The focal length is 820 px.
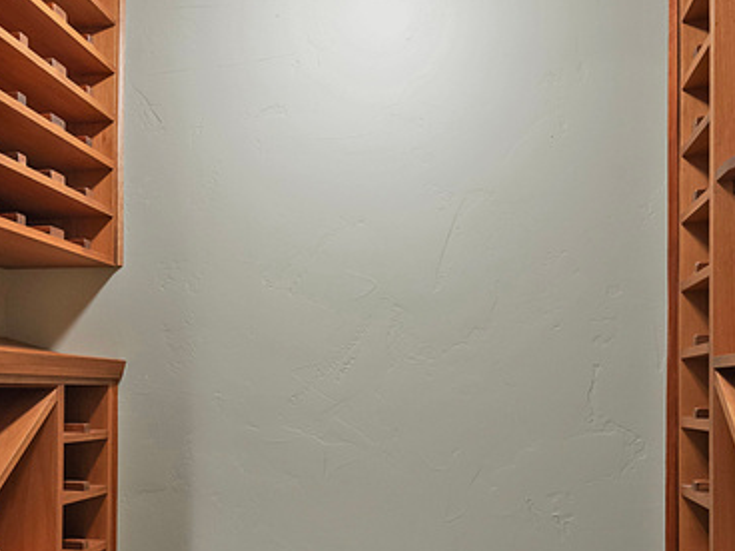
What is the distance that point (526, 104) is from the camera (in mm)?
1763

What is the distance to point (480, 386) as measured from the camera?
1.68 meters

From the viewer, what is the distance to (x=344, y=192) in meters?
1.80

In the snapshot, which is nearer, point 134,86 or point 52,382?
point 52,382

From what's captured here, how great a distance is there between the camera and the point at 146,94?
1941mm

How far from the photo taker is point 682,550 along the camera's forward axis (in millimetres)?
1505

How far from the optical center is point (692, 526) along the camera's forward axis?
151cm

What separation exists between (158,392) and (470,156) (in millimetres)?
841

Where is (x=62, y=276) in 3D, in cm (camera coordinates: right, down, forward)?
(-70, 1, 189)

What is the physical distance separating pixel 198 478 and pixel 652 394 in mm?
970

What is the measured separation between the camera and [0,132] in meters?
1.65

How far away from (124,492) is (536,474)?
3.00 ft

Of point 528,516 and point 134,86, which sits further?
point 134,86

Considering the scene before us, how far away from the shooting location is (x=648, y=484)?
5.20ft

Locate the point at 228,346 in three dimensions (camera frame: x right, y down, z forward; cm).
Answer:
(-31, 16, 180)

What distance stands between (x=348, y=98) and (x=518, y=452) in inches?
32.5

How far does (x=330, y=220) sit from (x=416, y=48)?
389 millimetres

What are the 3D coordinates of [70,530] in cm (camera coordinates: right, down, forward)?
(-66, 56, 170)

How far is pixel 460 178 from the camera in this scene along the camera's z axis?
5.78 feet

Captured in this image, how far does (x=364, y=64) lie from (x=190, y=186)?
0.46 m
